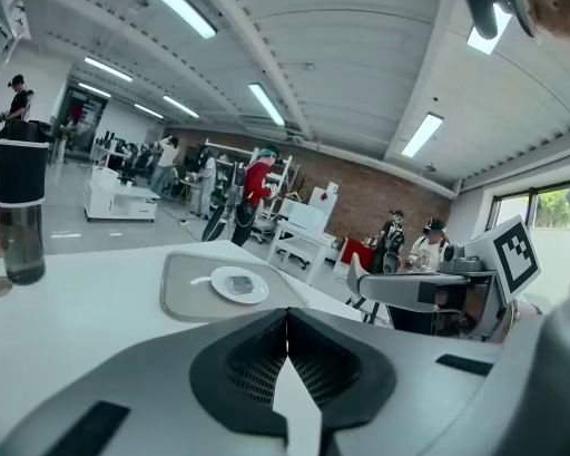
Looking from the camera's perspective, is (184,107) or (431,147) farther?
(184,107)

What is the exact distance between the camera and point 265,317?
0.10 meters

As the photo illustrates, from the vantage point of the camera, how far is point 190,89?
3.13 m

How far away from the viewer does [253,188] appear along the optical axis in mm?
1569

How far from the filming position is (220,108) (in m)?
3.92

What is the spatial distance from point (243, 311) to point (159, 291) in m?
0.18

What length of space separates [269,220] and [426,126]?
324.1cm

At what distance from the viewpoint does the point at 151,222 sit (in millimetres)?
2207

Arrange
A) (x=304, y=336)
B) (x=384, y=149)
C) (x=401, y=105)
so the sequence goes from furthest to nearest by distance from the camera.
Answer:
(x=384, y=149) > (x=401, y=105) > (x=304, y=336)

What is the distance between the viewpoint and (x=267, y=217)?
3.76 m

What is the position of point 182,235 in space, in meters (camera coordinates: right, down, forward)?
(-1.520, 0.123, 2.275)

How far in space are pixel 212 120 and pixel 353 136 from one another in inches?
169.14

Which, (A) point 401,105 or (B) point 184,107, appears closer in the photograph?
(A) point 401,105

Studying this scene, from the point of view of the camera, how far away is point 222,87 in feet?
9.55

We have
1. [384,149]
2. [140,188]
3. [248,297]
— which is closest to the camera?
[248,297]

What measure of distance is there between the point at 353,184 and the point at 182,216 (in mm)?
3806

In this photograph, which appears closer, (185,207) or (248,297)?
(248,297)

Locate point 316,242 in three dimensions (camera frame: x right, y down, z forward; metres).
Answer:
(0.311, 0.144, 1.636)

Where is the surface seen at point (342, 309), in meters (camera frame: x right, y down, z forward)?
(0.186, 0.266, 0.505)

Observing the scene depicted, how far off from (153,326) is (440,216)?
4.75m

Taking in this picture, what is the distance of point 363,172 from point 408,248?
2.04 meters

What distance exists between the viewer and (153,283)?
29.9 centimetres

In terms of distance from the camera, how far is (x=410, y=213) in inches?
130.24
